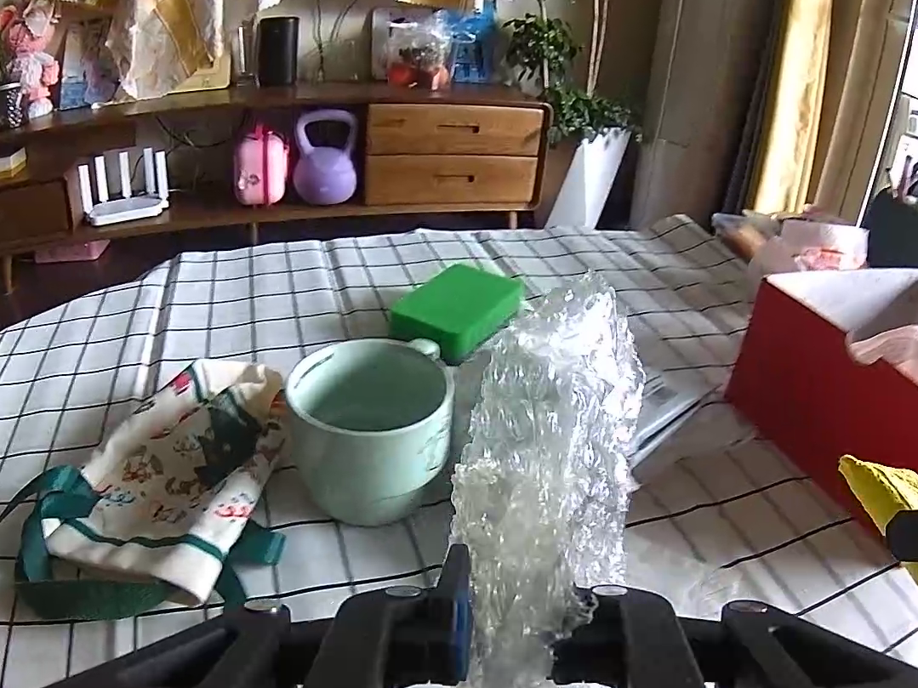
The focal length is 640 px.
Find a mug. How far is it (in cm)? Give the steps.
Location: (371, 404)
Opposite edges: (369, 338), (369, 525)
Span in the image = 525 - 338 = 187 px
Real span ≈ 10.1 cm
Depth = focal length * real span / span in the image = 640 * 10.1 / 187 = 34.6 cm
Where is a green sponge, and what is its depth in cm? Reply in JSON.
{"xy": [465, 304], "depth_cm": 48.1}
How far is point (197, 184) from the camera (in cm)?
163.4
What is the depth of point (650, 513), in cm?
35.9
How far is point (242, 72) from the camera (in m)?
1.522
